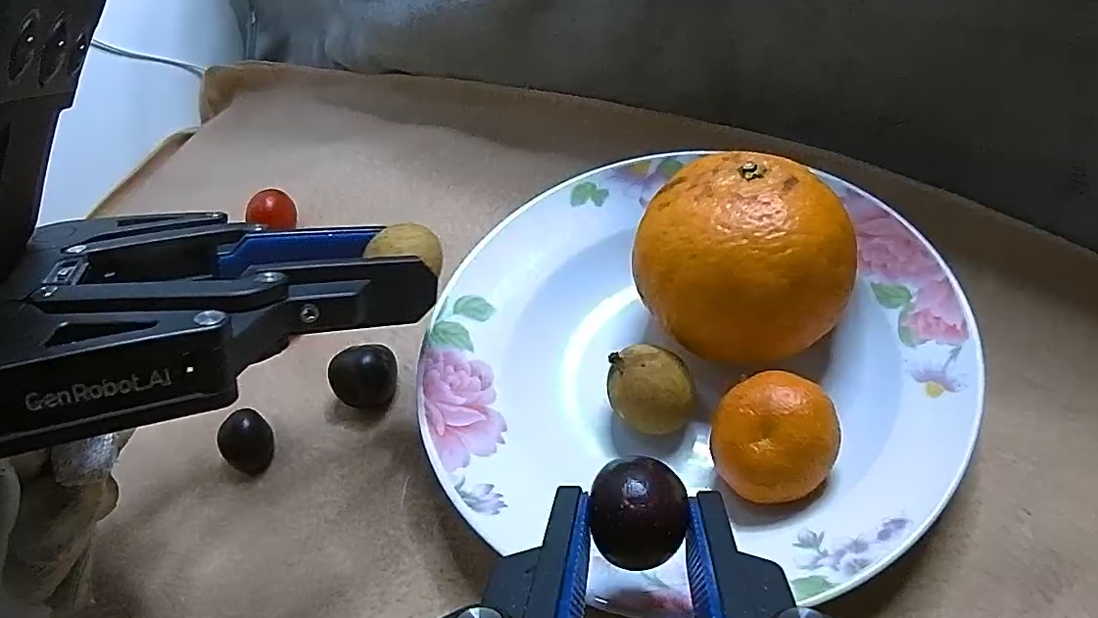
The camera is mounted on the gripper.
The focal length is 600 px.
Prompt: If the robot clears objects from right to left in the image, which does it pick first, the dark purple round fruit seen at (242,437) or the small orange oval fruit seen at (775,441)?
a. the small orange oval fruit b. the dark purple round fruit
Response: a

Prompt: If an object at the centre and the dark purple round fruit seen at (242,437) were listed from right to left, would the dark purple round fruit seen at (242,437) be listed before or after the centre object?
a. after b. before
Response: a

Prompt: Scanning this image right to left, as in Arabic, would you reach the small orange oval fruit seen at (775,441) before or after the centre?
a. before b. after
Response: a

